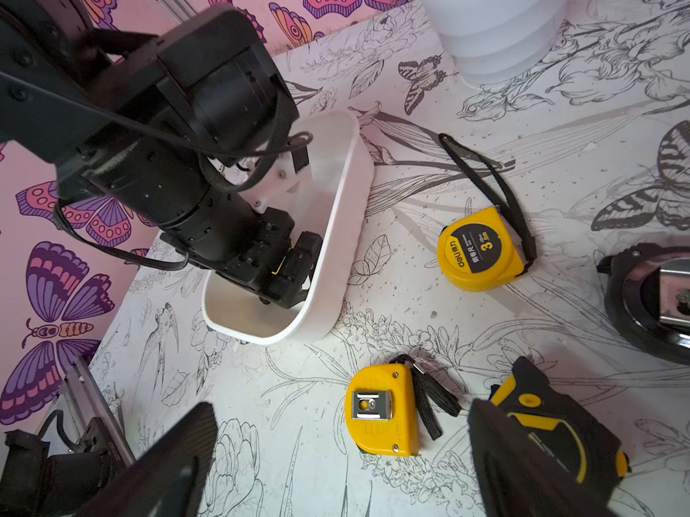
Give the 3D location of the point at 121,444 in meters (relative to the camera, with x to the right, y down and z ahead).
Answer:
(-0.320, 0.248, 0.415)

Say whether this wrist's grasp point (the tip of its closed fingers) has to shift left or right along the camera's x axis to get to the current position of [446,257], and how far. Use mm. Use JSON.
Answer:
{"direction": "right", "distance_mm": 81}

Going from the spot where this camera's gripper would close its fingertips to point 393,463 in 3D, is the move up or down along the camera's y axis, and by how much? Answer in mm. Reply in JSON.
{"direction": "down", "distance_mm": 97}

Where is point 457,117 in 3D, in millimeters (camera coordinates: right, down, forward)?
(120, -141, 310)

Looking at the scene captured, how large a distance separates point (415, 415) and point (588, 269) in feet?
0.51

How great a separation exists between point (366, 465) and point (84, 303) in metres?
0.68

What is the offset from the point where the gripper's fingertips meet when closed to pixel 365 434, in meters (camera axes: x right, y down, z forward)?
(0.016, 0.074, 0.125)

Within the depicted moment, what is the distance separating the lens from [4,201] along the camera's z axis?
1.639 feet

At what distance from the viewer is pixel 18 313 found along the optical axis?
1.753 feet

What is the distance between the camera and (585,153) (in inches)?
9.10

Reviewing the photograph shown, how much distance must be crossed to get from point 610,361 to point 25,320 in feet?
2.79

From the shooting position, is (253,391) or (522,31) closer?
(522,31)

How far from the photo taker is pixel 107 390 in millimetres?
496

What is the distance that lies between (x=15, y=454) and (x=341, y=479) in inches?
14.79

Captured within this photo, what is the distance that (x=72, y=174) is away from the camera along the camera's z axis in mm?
149

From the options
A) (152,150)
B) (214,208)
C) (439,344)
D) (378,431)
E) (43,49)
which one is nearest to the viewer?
(43,49)

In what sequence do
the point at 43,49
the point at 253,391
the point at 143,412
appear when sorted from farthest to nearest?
the point at 143,412 → the point at 253,391 → the point at 43,49

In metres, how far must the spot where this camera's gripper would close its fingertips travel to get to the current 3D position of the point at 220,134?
0.15

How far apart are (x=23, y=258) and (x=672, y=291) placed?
0.85 meters

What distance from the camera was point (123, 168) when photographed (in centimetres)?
14.8

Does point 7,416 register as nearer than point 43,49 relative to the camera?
No

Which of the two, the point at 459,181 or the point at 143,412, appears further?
the point at 143,412

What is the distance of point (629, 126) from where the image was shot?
0.22 metres

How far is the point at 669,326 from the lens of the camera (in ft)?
0.49

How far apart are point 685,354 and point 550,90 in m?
0.22

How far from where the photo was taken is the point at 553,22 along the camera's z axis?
9.80 inches

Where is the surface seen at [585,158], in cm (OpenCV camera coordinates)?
(18.9, -7.3, 23.0)
